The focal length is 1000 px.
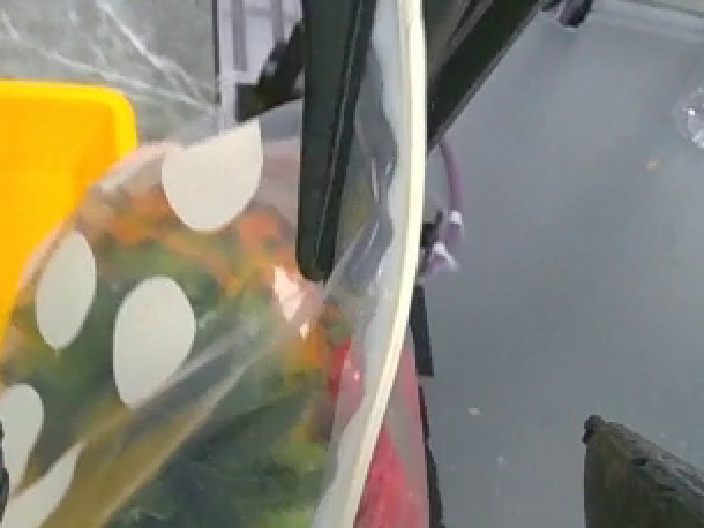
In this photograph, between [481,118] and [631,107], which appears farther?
[631,107]

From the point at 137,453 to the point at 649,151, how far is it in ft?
2.222

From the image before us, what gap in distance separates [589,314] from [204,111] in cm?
28.9

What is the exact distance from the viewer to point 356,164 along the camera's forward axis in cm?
15.7

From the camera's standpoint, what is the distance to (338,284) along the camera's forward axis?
0.160 metres

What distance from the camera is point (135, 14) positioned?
70.3 cm

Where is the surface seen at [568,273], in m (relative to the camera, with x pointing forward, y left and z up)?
(0.679, -0.147, -0.007)

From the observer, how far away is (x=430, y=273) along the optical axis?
638 millimetres

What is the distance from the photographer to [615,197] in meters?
0.740

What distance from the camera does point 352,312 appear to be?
154 millimetres

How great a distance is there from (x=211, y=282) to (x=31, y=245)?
418mm

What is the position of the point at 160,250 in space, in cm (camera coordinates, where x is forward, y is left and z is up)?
(17.8, 3.4, 0.2)

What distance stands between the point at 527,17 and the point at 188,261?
7.7 cm

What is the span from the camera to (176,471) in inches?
6.79

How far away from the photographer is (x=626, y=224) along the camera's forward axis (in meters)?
0.726

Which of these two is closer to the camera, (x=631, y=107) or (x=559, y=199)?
(x=559, y=199)

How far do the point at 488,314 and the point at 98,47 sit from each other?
0.315 metres

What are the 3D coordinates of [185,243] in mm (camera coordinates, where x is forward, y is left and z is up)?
(176, 29, 3)

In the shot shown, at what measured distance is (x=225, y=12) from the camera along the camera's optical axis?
729 millimetres

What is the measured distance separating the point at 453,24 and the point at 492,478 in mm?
447
